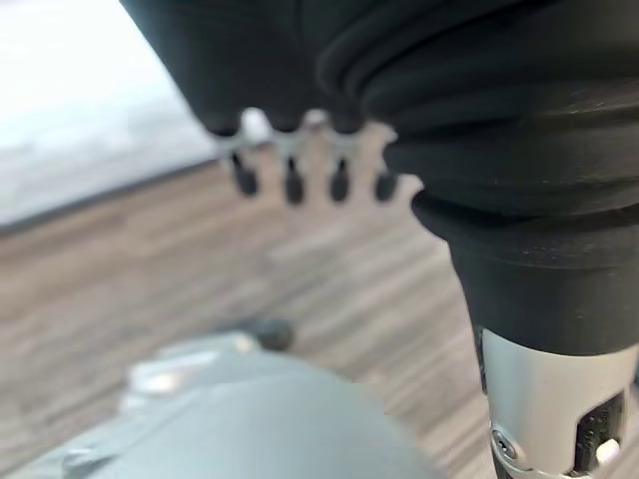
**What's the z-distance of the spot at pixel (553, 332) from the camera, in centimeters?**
8.2

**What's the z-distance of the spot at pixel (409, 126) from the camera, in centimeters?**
7.5

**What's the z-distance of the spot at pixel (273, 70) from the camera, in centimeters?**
9.9

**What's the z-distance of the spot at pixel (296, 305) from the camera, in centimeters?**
61.7

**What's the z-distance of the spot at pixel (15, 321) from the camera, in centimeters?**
52.0

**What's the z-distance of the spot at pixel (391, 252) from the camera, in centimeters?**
70.9

